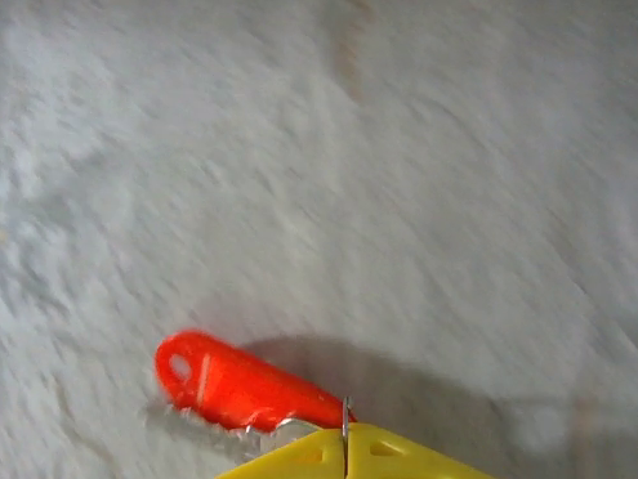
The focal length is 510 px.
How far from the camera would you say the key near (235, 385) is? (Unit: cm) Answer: About 10.8cm.
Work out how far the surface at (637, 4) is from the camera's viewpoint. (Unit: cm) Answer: About 10.1cm.
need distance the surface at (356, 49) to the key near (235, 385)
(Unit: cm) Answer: About 7.8cm.
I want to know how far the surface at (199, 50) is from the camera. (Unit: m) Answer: About 0.120m.
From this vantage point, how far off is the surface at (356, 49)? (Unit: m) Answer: About 0.112m.
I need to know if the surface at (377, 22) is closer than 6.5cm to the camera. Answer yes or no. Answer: No.
